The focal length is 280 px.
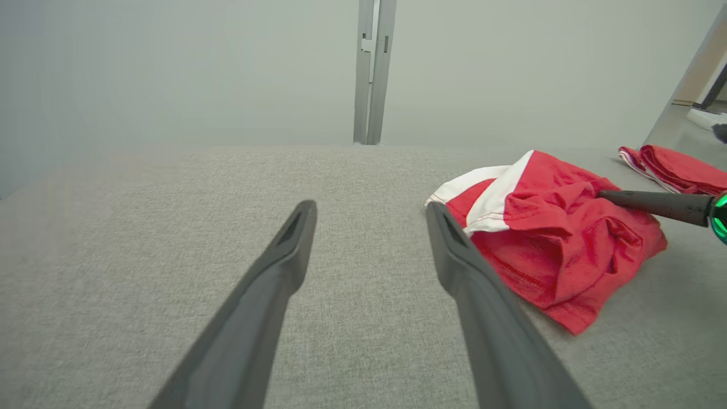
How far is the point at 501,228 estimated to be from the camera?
0.20m

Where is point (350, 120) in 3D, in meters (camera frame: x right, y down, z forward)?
(-0.033, -0.197, 0.735)

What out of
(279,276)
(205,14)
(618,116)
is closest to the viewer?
(279,276)

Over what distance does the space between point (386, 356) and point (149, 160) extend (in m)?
0.39

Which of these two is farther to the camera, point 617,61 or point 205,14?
point 617,61

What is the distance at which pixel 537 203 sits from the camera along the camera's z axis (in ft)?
0.70

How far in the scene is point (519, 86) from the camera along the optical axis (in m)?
0.74

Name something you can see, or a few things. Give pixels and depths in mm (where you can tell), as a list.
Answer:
- garment (676, 167)
- pale wall (170, 69): 609 mm
- upright grey post (372, 69): 670 mm

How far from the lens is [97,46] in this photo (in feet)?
1.84

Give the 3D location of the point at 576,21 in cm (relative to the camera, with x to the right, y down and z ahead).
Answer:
(53.6, -43.3, 66.7)

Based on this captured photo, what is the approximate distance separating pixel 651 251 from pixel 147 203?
0.48 meters

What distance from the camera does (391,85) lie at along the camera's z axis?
698 millimetres

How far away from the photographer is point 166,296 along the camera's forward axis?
0.20m

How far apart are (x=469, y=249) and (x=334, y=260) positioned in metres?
0.16

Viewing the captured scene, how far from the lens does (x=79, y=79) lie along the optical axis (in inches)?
23.23

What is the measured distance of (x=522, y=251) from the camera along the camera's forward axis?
20.9 cm

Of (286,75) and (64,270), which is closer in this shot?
(64,270)

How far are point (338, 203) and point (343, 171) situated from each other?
0.232 ft
